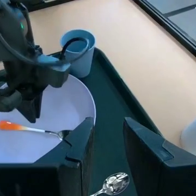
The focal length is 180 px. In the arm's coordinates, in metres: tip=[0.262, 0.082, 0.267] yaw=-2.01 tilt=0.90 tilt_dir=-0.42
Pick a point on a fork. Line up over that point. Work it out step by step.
Fork: at (31, 129)
Going straight down, the gripper lands at: (104, 179)
Gap right in the image ~ -0.163 m
Gap up in the image ~ 0.102 m
Image right, in the arm's axes = (cos(yaw), sin(yaw)) = (cos(-2.01), sin(-2.01)) = (-0.425, -0.905)
Image up, in the arm's axes = (-sin(yaw), cos(yaw)) = (0.905, -0.425)
Move = gap right * image right + gap up * image up = -0.163 * (-0.425, -0.905) + 0.102 * (0.905, -0.425) = (0.162, 0.104) m
New position = tip + move = (0.262, 0.082) + (0.162, 0.104) = (0.424, 0.186) m
Distance to move = sqrt(0.162**2 + 0.104**2) = 0.193 m
Lined up before moving (within 0.02 m)? 0.193 >= 0.02, so no
